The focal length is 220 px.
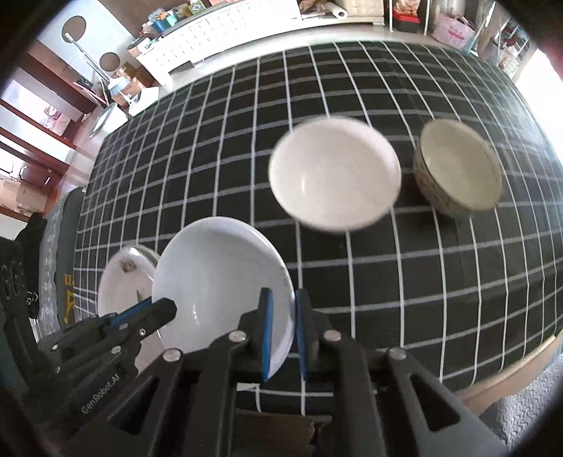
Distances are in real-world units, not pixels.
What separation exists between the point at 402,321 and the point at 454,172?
0.15m

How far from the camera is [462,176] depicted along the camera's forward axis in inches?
5.62

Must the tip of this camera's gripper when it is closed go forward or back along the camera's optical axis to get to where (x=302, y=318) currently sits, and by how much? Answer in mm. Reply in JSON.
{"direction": "back", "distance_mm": 40}

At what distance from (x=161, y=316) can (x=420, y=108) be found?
0.38 m

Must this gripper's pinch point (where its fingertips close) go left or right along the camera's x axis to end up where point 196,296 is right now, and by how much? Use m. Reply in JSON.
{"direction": "left", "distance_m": 0.072}

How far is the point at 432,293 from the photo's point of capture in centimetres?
17.5

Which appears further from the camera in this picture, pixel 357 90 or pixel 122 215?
pixel 122 215

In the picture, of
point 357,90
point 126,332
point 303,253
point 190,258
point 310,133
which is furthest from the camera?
point 357,90

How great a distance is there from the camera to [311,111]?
0.25 m

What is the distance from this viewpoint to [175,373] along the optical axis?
0.06 meters

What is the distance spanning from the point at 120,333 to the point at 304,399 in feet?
0.62

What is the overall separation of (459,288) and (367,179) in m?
0.15

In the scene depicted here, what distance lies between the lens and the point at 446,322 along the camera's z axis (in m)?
0.16

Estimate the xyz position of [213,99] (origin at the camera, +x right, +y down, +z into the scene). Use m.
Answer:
(-0.126, -0.252, 0.314)

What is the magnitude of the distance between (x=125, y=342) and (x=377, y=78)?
419 mm

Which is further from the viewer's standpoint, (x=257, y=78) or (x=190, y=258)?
(x=257, y=78)

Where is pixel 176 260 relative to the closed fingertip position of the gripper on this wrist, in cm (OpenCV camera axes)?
(-8.4, -2.0, 2.1)

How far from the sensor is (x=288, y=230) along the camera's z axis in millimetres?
228

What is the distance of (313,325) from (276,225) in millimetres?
160

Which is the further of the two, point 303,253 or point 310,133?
point 303,253

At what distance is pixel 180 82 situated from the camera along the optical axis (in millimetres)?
1106

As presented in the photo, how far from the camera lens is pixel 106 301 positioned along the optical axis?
0.23m

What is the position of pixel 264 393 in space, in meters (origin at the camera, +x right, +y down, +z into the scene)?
(-0.021, 0.172, 0.193)

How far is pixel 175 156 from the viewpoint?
303 mm

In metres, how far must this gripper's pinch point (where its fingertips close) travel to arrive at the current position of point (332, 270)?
0.09

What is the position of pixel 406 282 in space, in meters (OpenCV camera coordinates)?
(0.122, 0.043, 0.186)

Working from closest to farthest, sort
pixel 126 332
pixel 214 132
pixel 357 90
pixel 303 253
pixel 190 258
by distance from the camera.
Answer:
pixel 126 332 → pixel 190 258 → pixel 303 253 → pixel 357 90 → pixel 214 132
